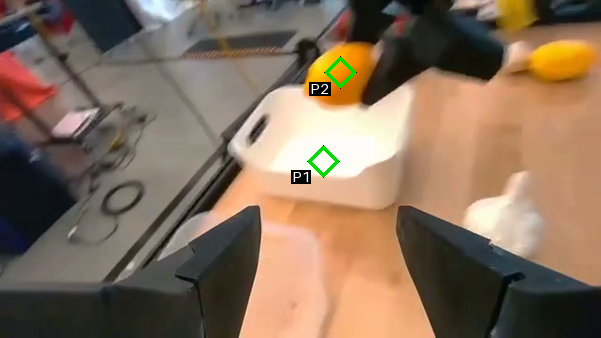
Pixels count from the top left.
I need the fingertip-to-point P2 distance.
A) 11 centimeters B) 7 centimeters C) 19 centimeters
C
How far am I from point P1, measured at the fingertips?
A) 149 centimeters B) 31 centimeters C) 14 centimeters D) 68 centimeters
B
